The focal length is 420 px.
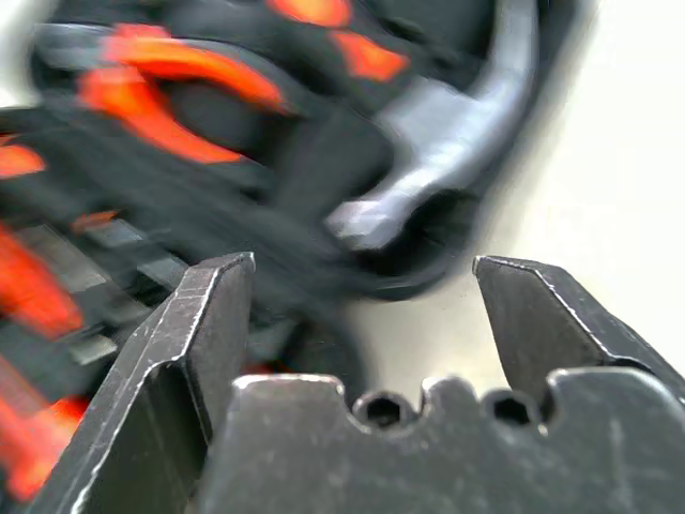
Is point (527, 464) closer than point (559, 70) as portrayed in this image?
Yes

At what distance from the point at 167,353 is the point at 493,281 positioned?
0.231 feet

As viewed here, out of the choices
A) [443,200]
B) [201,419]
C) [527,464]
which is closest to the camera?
[527,464]

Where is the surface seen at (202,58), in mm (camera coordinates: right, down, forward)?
(-55, -80, 170)

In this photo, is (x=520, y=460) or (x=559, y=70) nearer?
(x=520, y=460)

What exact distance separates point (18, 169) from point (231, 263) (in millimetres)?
165

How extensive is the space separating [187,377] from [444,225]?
11.5cm

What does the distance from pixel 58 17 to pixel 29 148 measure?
7.3 cm

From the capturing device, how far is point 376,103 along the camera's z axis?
0.528 ft

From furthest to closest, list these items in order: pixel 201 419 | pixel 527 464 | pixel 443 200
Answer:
1. pixel 443 200
2. pixel 201 419
3. pixel 527 464

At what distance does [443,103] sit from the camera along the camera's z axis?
0.517 ft

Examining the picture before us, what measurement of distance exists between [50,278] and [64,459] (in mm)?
168

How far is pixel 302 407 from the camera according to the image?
0.052 meters

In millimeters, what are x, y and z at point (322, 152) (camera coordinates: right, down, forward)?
(-5, -39, 159)

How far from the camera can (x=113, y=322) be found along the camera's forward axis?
0.177 m

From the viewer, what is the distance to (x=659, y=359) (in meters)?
0.059

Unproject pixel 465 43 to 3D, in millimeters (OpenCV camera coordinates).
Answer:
(50, -83, 163)

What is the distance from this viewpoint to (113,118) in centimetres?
18.1

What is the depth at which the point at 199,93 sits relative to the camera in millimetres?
177

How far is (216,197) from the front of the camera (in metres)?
0.163

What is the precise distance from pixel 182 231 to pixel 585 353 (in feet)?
0.477

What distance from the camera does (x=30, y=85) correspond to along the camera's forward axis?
0.660 ft
